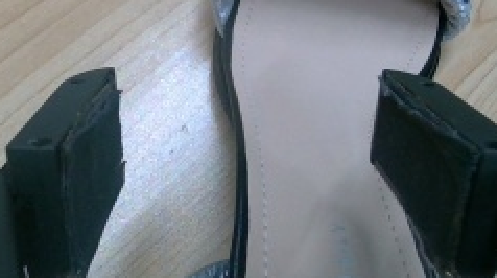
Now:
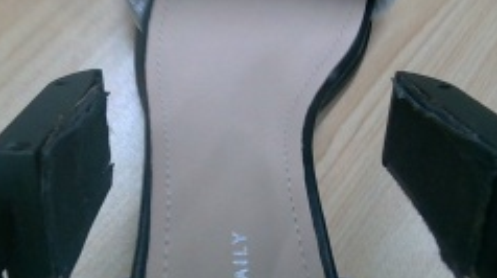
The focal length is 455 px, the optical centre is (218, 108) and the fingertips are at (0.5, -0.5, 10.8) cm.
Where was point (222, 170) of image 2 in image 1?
[314, 165]
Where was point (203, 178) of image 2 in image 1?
[296, 170]
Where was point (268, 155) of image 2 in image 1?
[356, 156]
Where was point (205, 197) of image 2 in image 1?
[300, 188]
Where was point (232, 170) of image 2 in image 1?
[324, 166]
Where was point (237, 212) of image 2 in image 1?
[332, 203]
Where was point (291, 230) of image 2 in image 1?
[387, 227]
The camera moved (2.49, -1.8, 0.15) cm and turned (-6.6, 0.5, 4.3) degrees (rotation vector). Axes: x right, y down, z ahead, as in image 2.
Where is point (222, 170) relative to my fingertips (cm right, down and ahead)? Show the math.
Same point in image 1: (314, 165)
Lens distortion: small
Corrected for the turn = (314, 165) rotated by (6.6, -0.5, -4.3) degrees = (311, 105)
Disparity in x = 311 - 222 = 89 px
Pixels from centre = 311 - 218 = 93 px
Depth = (focal length × move right - pixels from centre × move ahead) / disparity = (455 × 2.49 - 93 × 0.15) / 89 = (1132.95 - 13.95) / 89 = 1119 / 89 = 12.6 cm
Right of the camera = (x - centre x) × depth / focal length = (222 - 218) × 12.6 / 455 = 0.1 cm
Down from the camera = (y - centre y) × depth / focal length = (170 - 108) × 12.6 / 455 = 1.7 cm
Offset = (right, down, depth) - fingertips = (0.1, 1.7, 12.6) - (0.5, -0.5, 10.8) = (-0.4, 2.2, 1.8) cm
Between the fingers? no
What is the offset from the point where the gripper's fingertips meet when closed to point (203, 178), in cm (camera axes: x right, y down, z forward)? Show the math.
Same point in image 1: (296, 170)
Lens distortion: small
Corrected for the turn = (296, 170) rotated by (6.6, -0.5, -4.3) degrees = (294, 111)
Disparity in x = 294 - 203 = 91 px
Pixels from centre = 294 - 218 = 76 px
Depth = (focal length × move right - pixels from centre × move ahead) / disparity = (455 × 2.49 - 76 × 0.15) / 91 = (1132.95 - 11.4) / 91 = 1121.55 / 91 = 12.3 cm
Right of the camera = (x - centre x) × depth / focal length = (203 - 218) × 12.3 / 455 = -0.4 cm
Down from the camera = (y - centre y) × depth / focal length = (178 - 108) × 12.3 / 455 = 1.9 cm
Offset = (right, down, depth) - fingertips = (-0.4, 1.9, 12.3) - (0.5, -0.5, 10.8) = (-0.9, 2.4, 1.5) cm
Between the fingers? no
